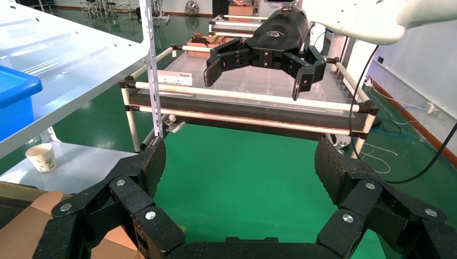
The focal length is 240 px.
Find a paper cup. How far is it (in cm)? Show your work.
Position in the image: (40, 156)
Endpoints: (37, 145), (44, 172)
Apparent size = √((44 − 37)² + (172 − 145)²) = 28 px
Actual size ≈ 9.0 cm
Distance from the camera = focal length × actual size ÷ apparent size = 240 × 9.0 ÷ 28 = 77.1 cm
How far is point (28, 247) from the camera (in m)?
0.385
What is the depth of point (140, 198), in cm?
9.6
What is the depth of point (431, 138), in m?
2.122
